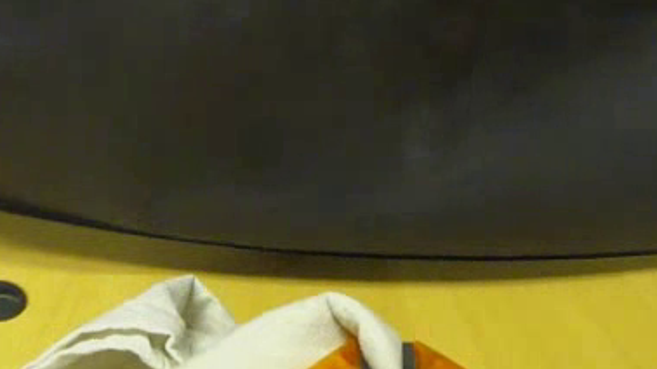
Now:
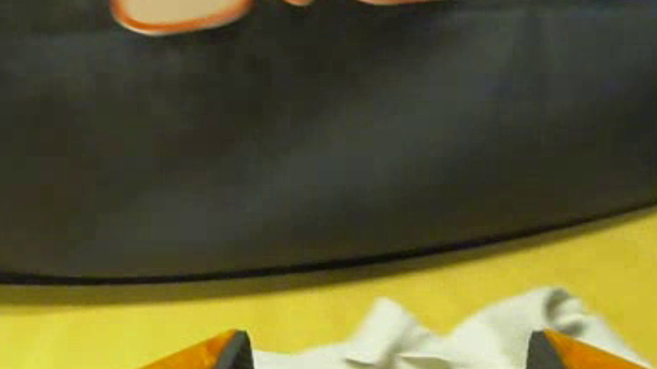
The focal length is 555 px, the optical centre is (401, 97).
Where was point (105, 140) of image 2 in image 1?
[264, 68]
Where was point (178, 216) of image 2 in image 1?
[318, 179]
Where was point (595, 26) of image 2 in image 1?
out of view
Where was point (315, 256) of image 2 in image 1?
[450, 248]
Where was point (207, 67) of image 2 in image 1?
[425, 5]
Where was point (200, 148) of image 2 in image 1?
[380, 102]
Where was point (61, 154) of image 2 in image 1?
[197, 75]
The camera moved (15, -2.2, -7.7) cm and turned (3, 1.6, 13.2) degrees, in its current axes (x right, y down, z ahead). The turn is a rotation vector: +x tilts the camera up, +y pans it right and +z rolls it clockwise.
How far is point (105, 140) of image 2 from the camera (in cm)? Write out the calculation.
Match in image 1: (264, 68)
Lens distortion: too large to triangulate
Depth by eye ≈ 41.3 cm
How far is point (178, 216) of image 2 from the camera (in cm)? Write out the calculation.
Match in image 1: (318, 179)
Lens distortion: too large to triangulate
Depth by eye ≈ 46.2 cm
